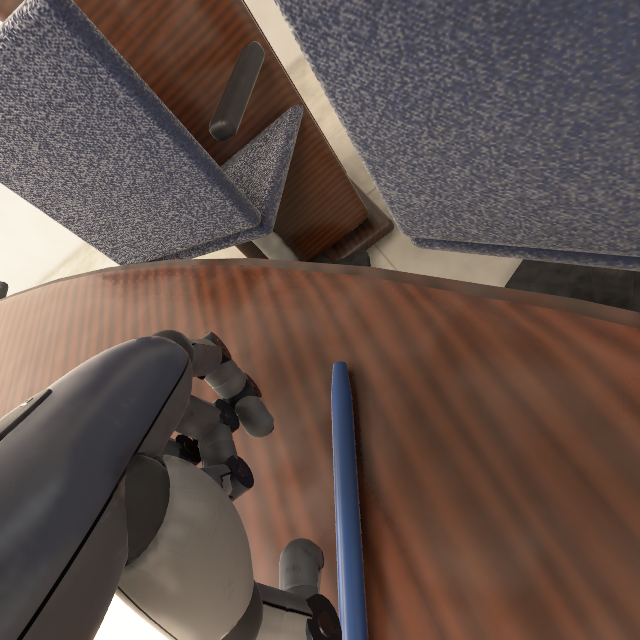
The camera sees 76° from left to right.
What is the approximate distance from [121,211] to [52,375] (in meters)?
0.496

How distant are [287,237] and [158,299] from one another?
2.956ft

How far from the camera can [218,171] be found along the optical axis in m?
0.722

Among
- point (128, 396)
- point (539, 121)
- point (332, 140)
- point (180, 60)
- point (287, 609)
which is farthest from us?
point (332, 140)

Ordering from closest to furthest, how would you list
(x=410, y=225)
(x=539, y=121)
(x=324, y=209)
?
(x=539, y=121) → (x=410, y=225) → (x=324, y=209)

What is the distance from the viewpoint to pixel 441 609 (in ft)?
0.546

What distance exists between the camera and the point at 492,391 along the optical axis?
0.653ft

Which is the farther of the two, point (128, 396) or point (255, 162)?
point (255, 162)

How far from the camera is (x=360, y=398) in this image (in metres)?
0.234

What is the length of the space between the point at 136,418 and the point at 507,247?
52.7cm

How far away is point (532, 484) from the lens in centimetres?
17.2

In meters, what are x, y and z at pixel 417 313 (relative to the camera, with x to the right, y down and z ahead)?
(0.058, -0.004, 0.243)

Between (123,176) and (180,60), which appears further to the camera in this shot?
(180,60)

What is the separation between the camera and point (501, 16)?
0.935ft

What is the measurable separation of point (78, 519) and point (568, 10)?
1.195 ft

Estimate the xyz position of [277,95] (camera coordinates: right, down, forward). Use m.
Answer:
(-0.103, -0.545, 0.993)

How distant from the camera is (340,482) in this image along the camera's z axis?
20.2 centimetres

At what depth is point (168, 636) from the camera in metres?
0.096

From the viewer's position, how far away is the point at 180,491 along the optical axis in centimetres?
9.0

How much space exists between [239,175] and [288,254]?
30.9 cm

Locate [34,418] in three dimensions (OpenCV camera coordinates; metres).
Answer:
(-0.060, 0.021, 0.087)

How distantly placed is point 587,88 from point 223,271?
319mm

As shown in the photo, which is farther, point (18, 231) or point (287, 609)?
point (18, 231)
